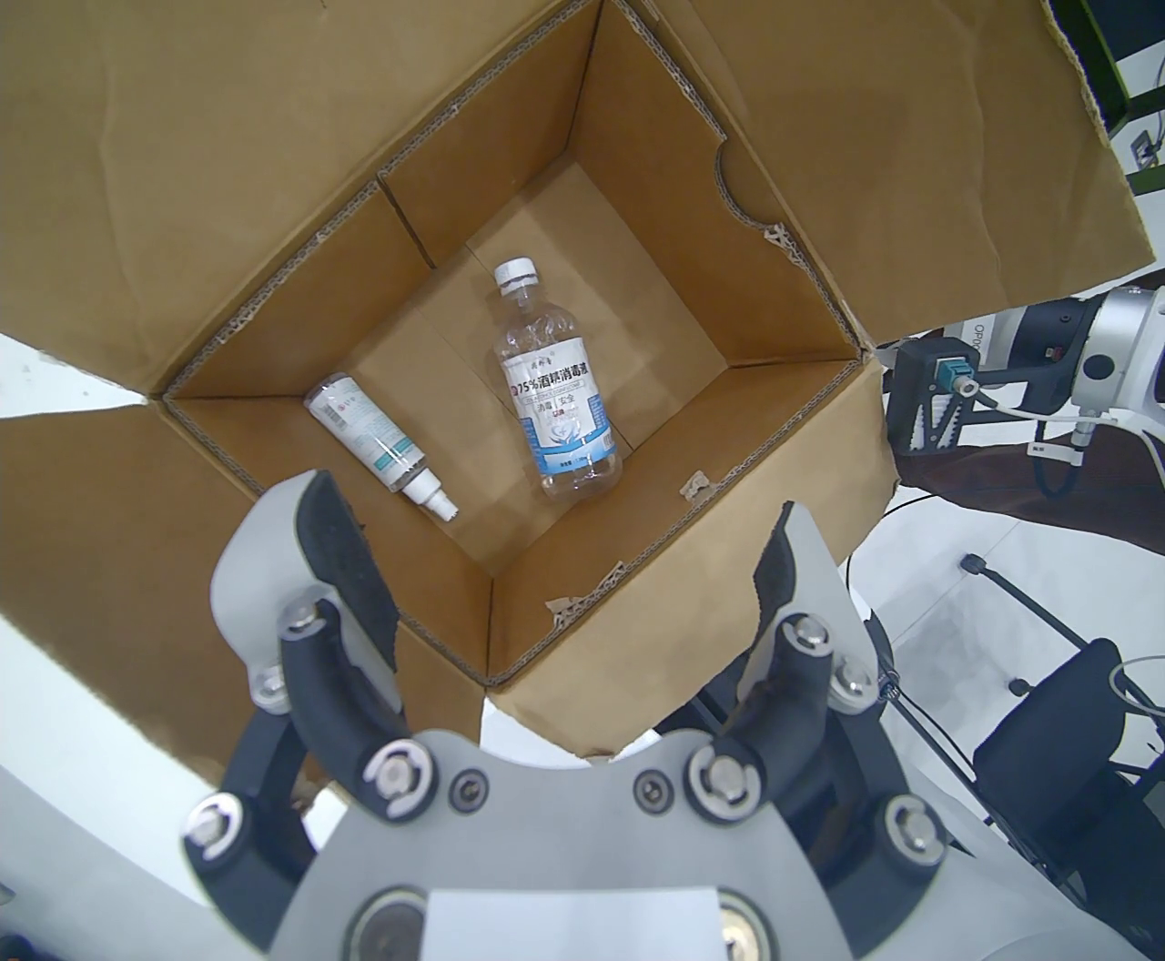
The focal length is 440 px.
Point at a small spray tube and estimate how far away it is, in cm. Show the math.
Location: (373, 442)
Edge pixels: (320, 384), (451, 521)
Size in pixels = sqrt((451 - 320)**2 + (521 - 384)**2) = 190 px
Real size ~ 14.1 cm
Depth = focal length * real size / size in pixels = 440 * 14.1 / 190 = 32.7 cm
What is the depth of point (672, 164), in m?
0.257
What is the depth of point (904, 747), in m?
1.351
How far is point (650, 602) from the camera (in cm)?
24.4
